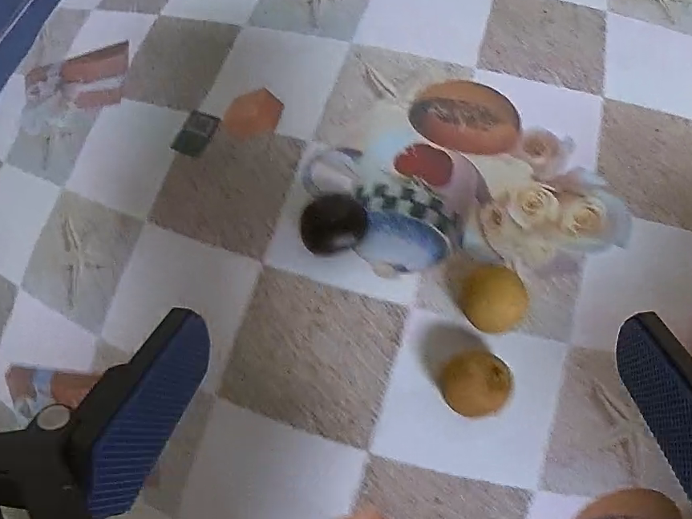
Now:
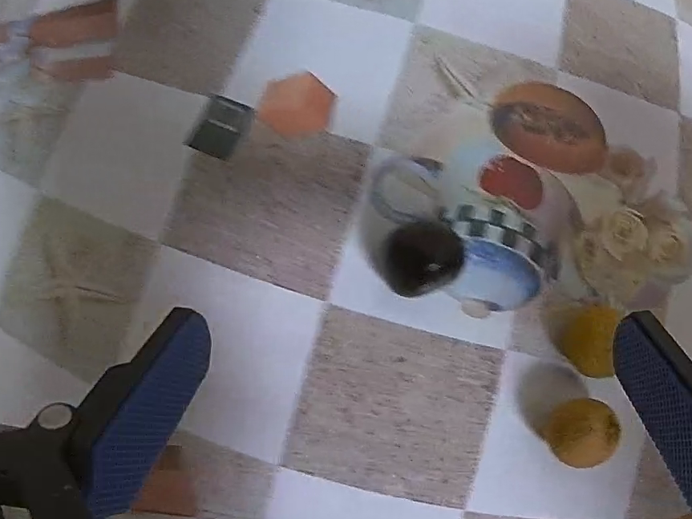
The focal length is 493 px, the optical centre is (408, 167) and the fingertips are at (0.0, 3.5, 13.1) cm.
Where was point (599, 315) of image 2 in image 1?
[504, 278]
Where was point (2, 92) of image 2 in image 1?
[39, 118]
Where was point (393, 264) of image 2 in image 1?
[303, 225]
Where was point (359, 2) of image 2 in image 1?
[307, 30]
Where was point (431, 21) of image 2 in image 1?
[365, 39]
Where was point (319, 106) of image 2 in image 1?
[270, 113]
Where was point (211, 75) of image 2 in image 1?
[192, 96]
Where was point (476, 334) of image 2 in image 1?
[385, 292]
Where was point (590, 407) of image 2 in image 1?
[477, 357]
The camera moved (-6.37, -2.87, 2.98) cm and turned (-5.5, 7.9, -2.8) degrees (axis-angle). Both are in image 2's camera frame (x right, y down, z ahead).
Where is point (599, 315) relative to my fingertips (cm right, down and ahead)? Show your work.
In image 1: (504, 278)
Lens distortion: too large to triangulate
Depth ≈ 15.7 cm
Right of the camera ≈ 6.6 cm
Down from the camera ≈ 5.1 cm
Offset = (right, down, depth) - fingertips = (6.6, 5.1, 15.7) - (0.0, 3.5, 13.1) = (6.6, 1.6, 2.6) cm
Would the fingertips close on that exact spot? no
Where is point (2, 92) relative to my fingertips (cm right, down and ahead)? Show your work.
In image 1: (39, 118)
Lens distortion: too large to triangulate
Depth ≈ 17.7 cm
Right of the camera ≈ -19.8 cm
Down from the camera ≈ -3.7 cm
Offset = (right, down, depth) - fingertips = (-19.8, -3.7, 17.7) - (0.0, 3.5, 13.1) = (-19.8, -7.2, 4.6) cm
Would the fingertips close on that exact spot? no
